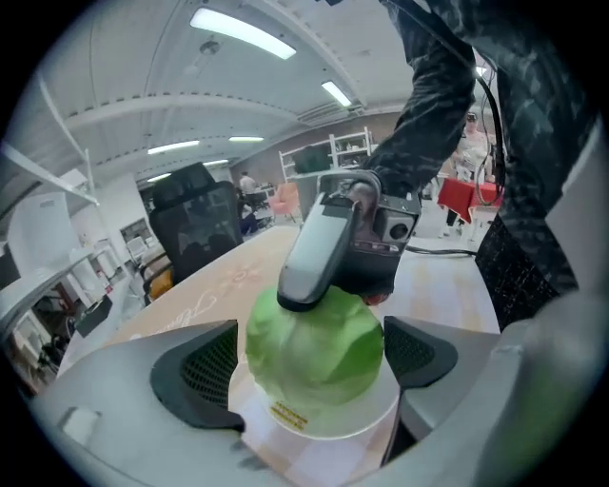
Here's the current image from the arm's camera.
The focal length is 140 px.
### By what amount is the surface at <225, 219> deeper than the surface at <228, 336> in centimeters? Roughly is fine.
64cm.

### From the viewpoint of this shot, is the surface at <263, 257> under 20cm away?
No.

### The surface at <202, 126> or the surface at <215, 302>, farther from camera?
The surface at <202, 126>.

